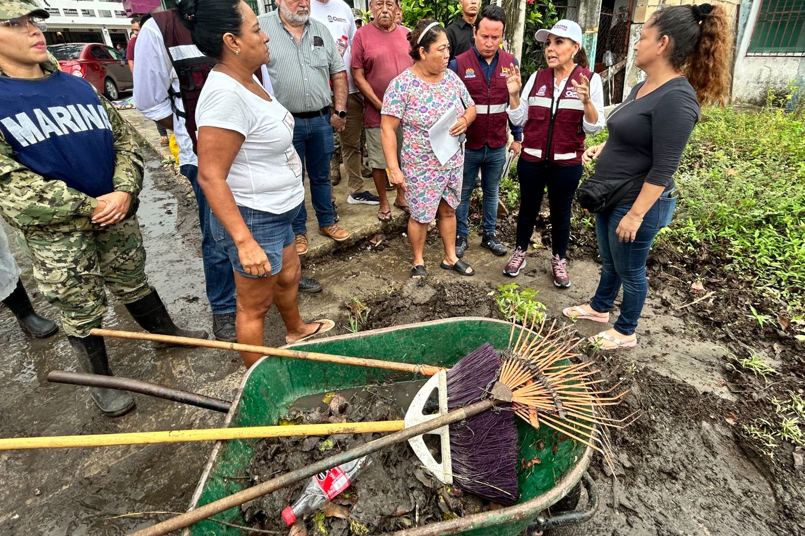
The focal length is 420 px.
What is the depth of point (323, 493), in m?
1.573
